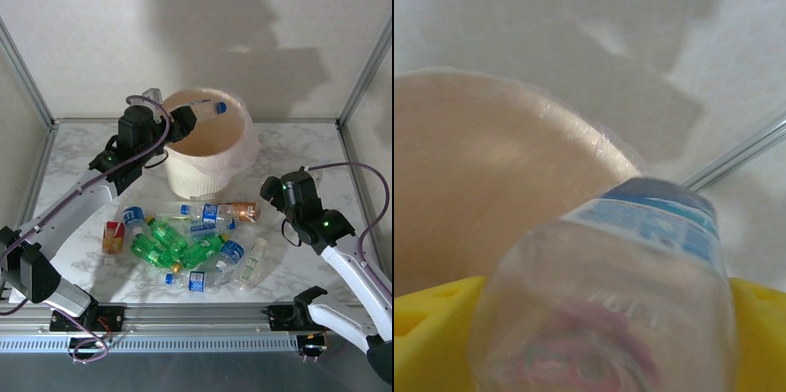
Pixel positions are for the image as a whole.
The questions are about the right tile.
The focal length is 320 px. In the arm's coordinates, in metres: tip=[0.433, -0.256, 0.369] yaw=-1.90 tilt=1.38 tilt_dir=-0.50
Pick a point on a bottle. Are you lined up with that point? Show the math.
Bottle: at (610, 310)
Spot straight below the gripper: (604, 294)
Error right in the image ≈ -0.013 m
Error up in the image ≈ -0.015 m
Image right, in the arm's axes = (cos(yaw), sin(yaw)) = (cos(-1.90), sin(-1.90)) = (-0.323, -0.946)
Image up, in the arm's axes = (-sin(yaw), cos(yaw)) = (0.946, -0.323)
Move = error right * image right + error up * image up = -0.013 * (-0.323, -0.946) + (-0.015) * (0.946, -0.323) = (-0.010, 0.017) m
Target = tip + move = (0.433, -0.256) + (-0.010, 0.017) = (0.423, -0.239) m
Distance to move = sqrt((-0.010)^2 + 0.017^2) = 0.01972 m
Lined up (within 0.02 m)? 0.01972 < 0.02, so yes
